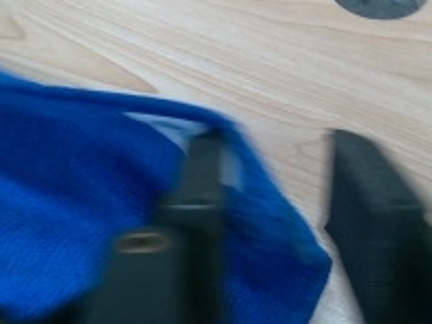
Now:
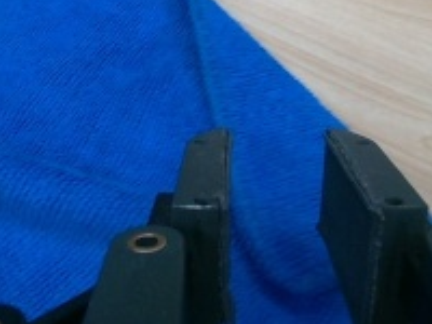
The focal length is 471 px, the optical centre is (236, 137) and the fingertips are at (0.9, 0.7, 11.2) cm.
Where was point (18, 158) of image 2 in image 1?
out of view
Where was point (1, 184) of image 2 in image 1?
out of view
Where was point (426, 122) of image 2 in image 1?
[301, 128]
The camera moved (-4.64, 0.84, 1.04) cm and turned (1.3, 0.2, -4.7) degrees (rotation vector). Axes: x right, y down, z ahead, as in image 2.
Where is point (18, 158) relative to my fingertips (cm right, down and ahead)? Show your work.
Same point in image 1: out of view, so can't triangulate
Depth: about 15.9 cm
Right of the camera = (x - centre x) * depth / focal length = (18 - 236) * 15.9 / 471 = -7.4 cm
Down from the camera = (y - centre y) * depth / focal length = (158 - 137) * 15.9 / 471 = 0.7 cm
Offset = (right, down, depth) - fingertips = (-7.4, 0.7, 15.9) - (0.9, 0.7, 11.2) = (-8.3, 0.0, 4.7) cm
If I closed now, would that point be between the fingertips? no
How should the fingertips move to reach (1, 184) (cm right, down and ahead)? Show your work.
Same point in image 1: out of view, so can't triangulate
Depth: about 15.0 cm
Right of the camera = (x - centre x) * depth / focal length = (1 - 236) * 15.0 / 471 = -7.5 cm
Down from the camera = (y - centre y) * depth / focal length = (184 - 137) * 15.0 / 471 = 1.5 cm
Offset = (right, down, depth) - fingertips = (-7.5, 1.5, 15.0) - (0.9, 0.7, 11.2) = (-8.4, 0.8, 3.8) cm
If I closed now, would that point be between the fingertips? no
